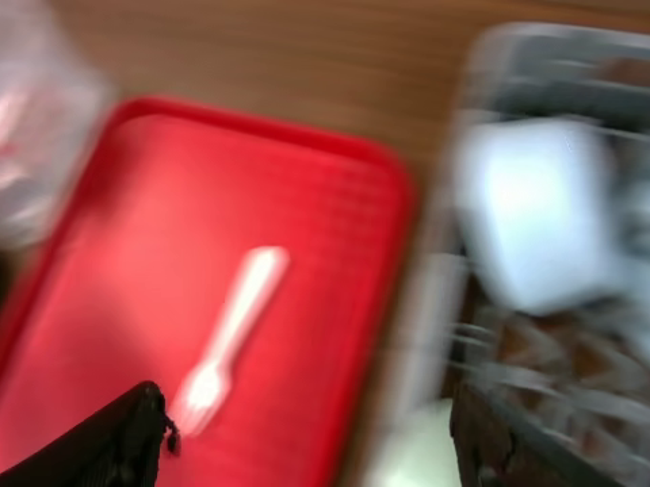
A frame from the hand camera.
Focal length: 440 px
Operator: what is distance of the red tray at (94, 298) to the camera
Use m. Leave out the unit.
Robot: 0.376
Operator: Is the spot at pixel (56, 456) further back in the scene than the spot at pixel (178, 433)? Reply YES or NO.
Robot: NO
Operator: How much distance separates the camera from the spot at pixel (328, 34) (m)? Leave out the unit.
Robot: 0.425
